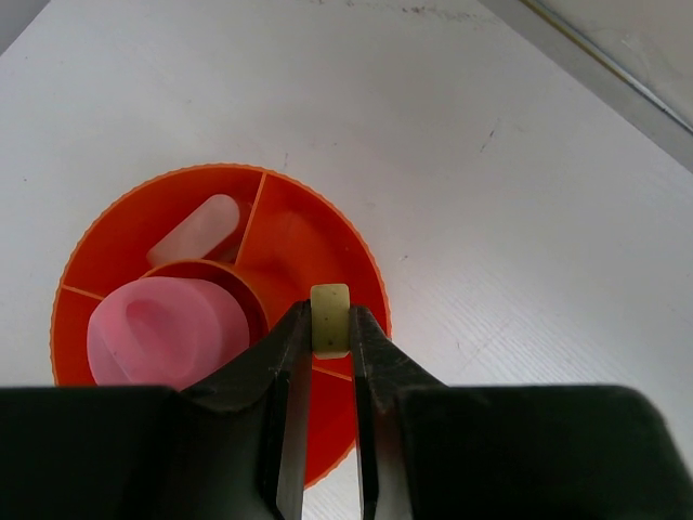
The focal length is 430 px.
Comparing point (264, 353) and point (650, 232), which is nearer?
point (264, 353)

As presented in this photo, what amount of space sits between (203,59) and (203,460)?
0.30 metres

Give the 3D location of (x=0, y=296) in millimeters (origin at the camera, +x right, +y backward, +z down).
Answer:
(-237, -285, 21)

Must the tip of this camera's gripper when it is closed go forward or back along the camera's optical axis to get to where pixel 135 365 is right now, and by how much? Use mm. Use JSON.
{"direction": "back", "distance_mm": 35}

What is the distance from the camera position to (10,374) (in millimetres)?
282

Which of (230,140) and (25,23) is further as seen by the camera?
(25,23)

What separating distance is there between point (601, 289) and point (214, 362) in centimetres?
23.8

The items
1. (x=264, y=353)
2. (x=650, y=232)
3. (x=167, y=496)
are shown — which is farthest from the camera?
(x=650, y=232)

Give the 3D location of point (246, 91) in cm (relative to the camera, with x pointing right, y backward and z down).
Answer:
(-6.9, -28.1, -11.6)

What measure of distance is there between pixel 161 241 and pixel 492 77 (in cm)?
22.4

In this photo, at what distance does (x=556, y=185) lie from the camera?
26.6cm

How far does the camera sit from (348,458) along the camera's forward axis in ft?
0.87

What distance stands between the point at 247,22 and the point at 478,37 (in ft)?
0.50

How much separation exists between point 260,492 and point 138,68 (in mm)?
307

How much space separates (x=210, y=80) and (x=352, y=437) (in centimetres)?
24.3

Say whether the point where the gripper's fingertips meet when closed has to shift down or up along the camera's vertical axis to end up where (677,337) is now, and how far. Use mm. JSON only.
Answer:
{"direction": "down", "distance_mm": 27}

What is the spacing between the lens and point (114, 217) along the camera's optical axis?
19.1 centimetres

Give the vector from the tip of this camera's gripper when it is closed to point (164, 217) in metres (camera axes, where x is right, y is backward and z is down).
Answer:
(-0.086, -0.059, -0.040)

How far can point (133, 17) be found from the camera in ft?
0.95

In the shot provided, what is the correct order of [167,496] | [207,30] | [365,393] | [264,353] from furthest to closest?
1. [207,30]
2. [264,353]
3. [365,393]
4. [167,496]

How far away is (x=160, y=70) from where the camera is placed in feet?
0.94

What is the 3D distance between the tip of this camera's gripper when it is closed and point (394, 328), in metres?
0.12

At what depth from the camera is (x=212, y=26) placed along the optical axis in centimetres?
28.5

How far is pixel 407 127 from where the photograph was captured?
0.27 m

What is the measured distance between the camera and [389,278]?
0.27m

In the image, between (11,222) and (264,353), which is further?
(11,222)

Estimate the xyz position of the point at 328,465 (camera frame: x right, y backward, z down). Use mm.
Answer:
(-8, -169, 80)
